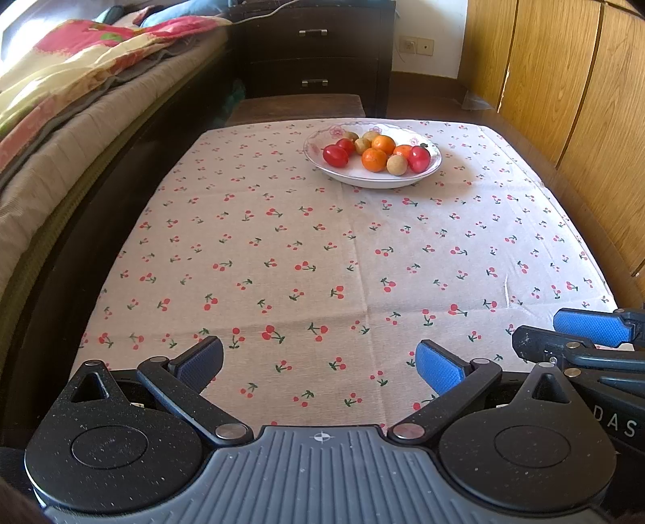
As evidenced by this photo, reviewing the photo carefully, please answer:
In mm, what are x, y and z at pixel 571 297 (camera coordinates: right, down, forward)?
(270, 26, 244)

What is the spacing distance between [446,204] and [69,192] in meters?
0.459

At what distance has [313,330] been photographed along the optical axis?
242mm

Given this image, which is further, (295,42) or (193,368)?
(295,42)

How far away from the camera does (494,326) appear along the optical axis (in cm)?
23.5

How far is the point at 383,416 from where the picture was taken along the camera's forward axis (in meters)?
0.195

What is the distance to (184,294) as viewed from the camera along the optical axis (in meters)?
0.261

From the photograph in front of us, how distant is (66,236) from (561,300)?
0.537m

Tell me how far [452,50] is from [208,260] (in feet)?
5.081

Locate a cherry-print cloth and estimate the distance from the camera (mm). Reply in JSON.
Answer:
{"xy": [343, 258], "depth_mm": 291}

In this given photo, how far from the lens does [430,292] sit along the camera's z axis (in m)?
0.261

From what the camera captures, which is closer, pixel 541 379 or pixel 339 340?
pixel 541 379

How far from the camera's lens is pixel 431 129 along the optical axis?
1.591 feet

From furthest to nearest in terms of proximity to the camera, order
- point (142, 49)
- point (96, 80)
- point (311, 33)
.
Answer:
point (311, 33) → point (142, 49) → point (96, 80)

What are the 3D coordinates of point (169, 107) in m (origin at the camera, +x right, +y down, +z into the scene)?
(-0.288, -0.314, 0.453)

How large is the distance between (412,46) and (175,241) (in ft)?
4.749

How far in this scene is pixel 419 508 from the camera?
0.038m

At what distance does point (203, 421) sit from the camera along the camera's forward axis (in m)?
0.063
